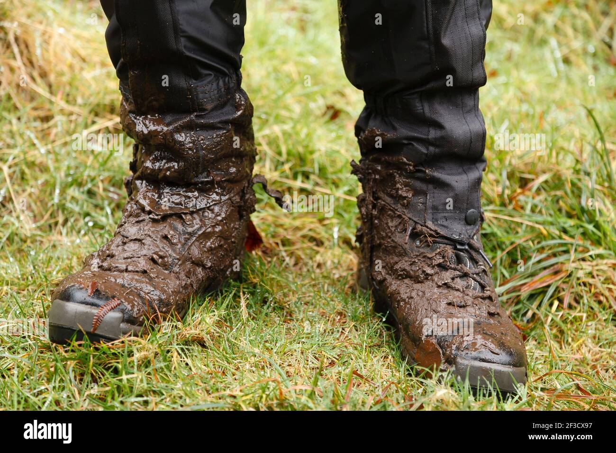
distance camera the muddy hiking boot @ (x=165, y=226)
Its depth is about 90.3 cm.
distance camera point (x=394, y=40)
Its depth is about 87.4 cm.
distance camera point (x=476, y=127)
Its depth is about 89.8 cm.
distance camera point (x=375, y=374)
Its depth is about 85.6 cm.
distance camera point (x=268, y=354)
Its depth is about 86.0 cm.
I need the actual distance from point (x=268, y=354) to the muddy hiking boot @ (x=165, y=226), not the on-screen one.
~17.5 cm
